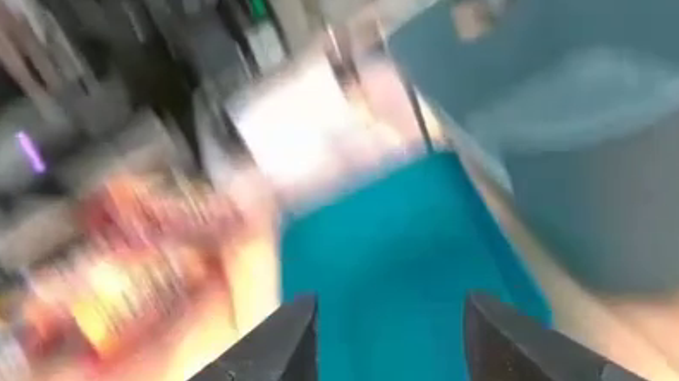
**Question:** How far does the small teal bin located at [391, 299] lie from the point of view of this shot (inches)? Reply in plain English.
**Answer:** 14.1 in from the camera.

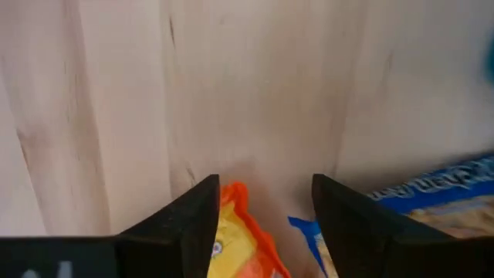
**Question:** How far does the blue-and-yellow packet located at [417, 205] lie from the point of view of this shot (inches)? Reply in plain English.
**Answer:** 4.4 in from the camera.

